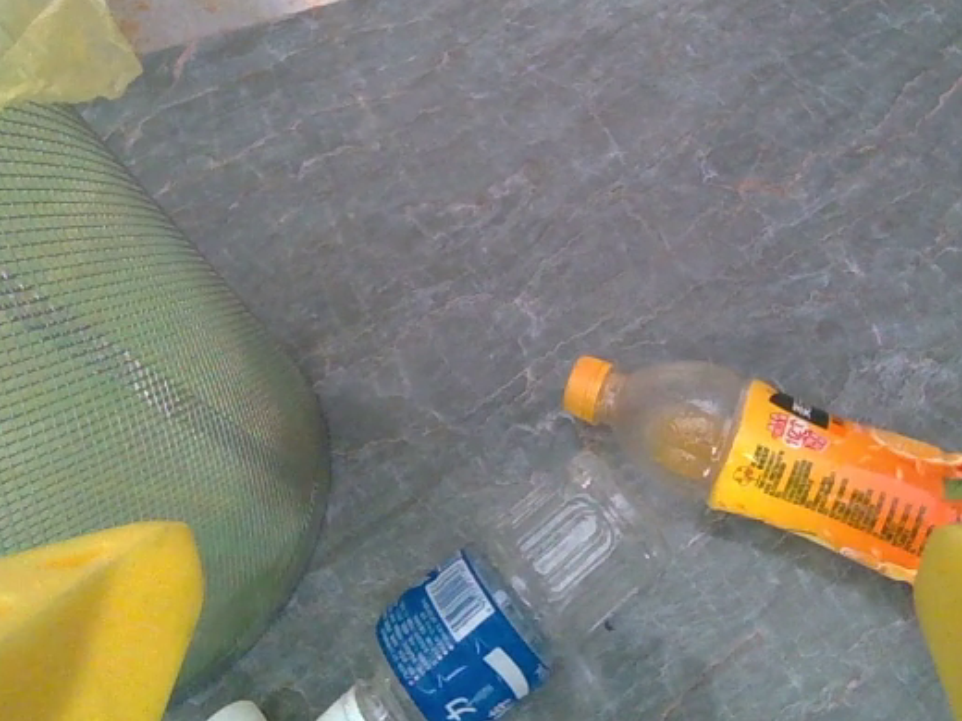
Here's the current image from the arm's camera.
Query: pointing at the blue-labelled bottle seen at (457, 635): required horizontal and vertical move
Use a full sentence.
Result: Relative to where the gripper currently aims, the blue-labelled bottle seen at (457, 635) lies 3.9 centimeters to the left and 17.4 centimeters down.
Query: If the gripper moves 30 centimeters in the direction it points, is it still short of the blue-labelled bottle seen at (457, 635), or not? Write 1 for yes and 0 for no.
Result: 0
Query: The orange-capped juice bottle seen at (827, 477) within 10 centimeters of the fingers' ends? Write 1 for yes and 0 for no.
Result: 0
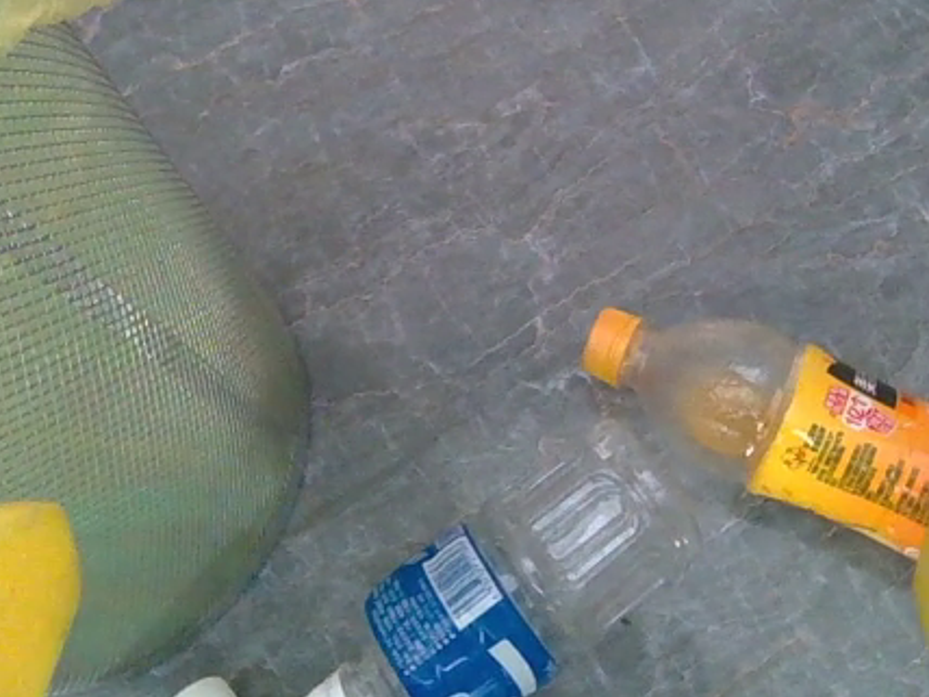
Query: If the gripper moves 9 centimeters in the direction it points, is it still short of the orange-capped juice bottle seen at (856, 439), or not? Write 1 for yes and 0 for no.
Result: 1
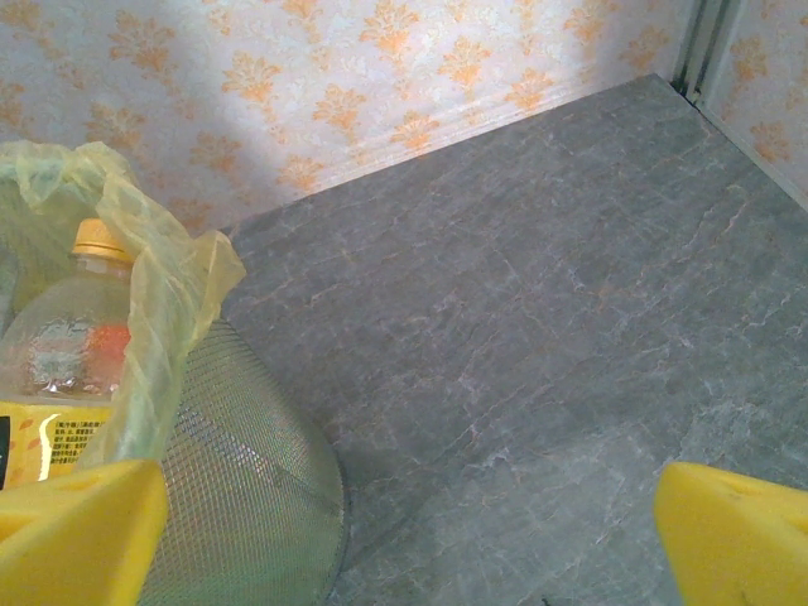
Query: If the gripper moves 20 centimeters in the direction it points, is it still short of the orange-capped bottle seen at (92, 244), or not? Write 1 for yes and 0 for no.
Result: 0
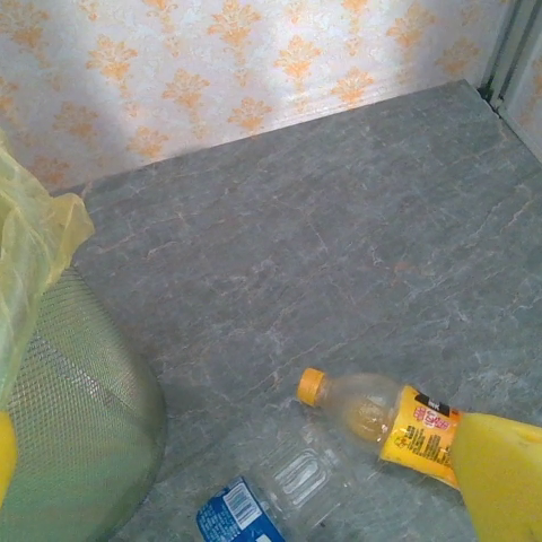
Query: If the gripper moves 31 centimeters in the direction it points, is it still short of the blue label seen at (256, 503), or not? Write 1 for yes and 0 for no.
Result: 0
